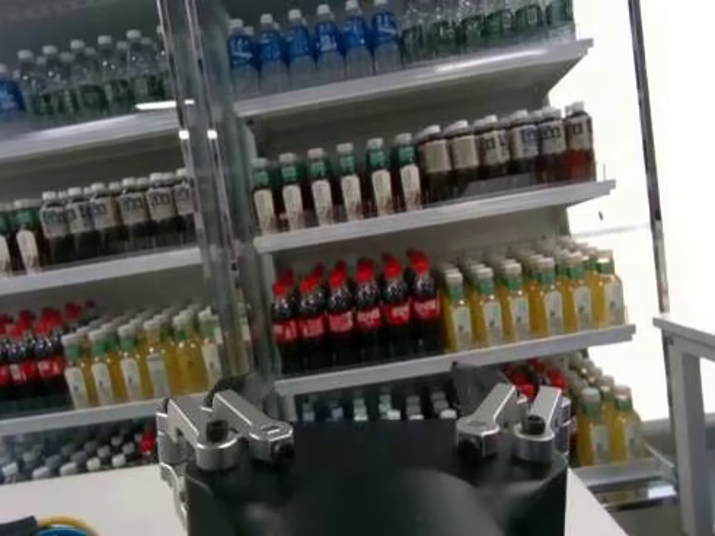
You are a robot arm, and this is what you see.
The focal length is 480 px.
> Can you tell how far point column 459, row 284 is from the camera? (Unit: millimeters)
1177 millimeters or so.
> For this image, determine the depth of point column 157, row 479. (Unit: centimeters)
About 61.5 centimeters from the camera.
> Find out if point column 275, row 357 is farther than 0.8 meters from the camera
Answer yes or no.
yes
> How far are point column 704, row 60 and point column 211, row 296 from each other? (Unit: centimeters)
~175.3 centimeters
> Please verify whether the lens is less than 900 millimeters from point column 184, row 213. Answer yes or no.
no
